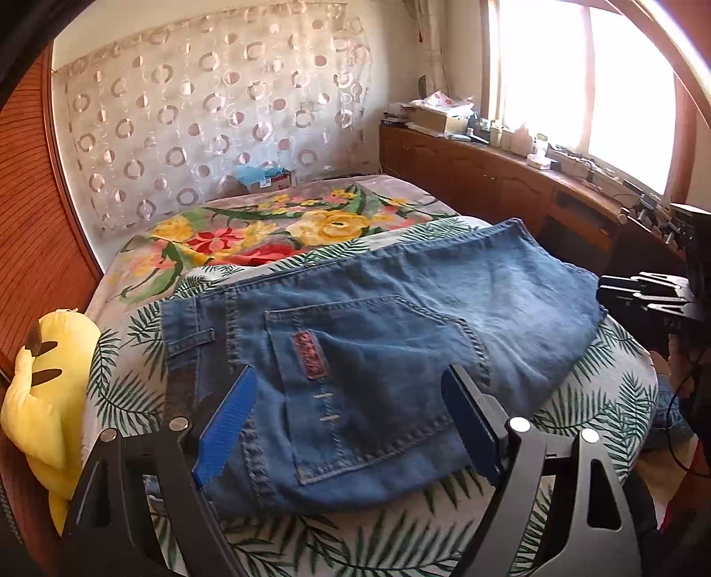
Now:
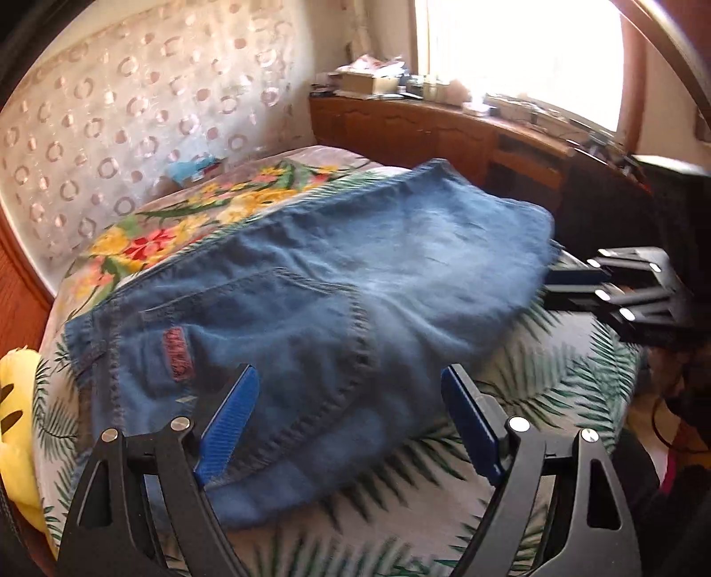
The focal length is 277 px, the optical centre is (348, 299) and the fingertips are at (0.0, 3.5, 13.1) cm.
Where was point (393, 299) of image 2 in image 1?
[499, 338]
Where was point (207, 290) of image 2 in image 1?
[334, 303]
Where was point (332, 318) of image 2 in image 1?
[457, 345]
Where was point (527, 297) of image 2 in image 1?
[583, 350]
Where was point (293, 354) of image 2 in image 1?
[433, 369]
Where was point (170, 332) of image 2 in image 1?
[300, 334]
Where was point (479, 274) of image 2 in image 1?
[552, 327]
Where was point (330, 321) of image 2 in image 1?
[457, 347]
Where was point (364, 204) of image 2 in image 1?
[459, 253]
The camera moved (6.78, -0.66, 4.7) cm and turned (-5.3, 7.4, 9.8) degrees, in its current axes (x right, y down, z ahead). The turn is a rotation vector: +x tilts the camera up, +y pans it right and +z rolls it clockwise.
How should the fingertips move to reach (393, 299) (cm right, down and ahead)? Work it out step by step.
Match in image 1: (499, 338)
Lens distortion: too large to triangulate
Depth by eye ≈ 16.9 cm
Right of the camera = (x - centre x) · depth / focal length = (393 - 348) · 16.9 / 277 = 2.7 cm
Down from the camera = (y - centre y) · depth / focal length = (299 - 299) · 16.9 / 277 = 0.0 cm
From the fingertips = (right, down, depth) - fingertips = (2.7, 0.0, 16.9) - (0.0, 3.5, 13.1) = (2.7, -3.5, 3.8) cm
Between the fingers? no
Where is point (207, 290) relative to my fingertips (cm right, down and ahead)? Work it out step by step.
Match in image 1: (334, 303)
Lens distortion: too large to triangulate
Depth by eye ≈ 20.4 cm
Right of the camera ≈ -11.5 cm
Down from the camera ≈ -0.8 cm
From the fingertips = (right, down, depth) - fingertips = (-11.5, -0.8, 20.4) - (0.0, 3.5, 13.1) = (-11.5, -4.3, 7.3) cm
Between the fingers? no
